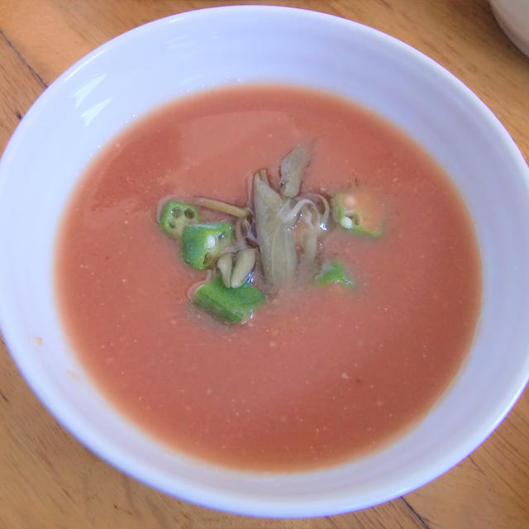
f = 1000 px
Query: How much jaw opening does the okra slice at (228, 300) require in meters?
Result: 0.013 m.
Query: Camera-to-okra slice at (228, 300) range?
(a) 0.288 m (b) 0.566 m
Result: a
